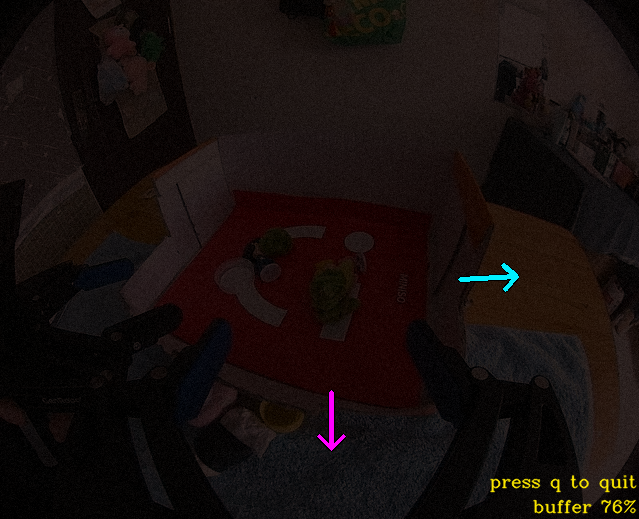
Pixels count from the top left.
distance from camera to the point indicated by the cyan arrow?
Approximately 22.3 centimeters.
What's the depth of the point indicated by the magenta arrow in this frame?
Approximately 13.0 centimeters.
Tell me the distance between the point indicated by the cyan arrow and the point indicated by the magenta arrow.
Approximately 26.7 centimeters.
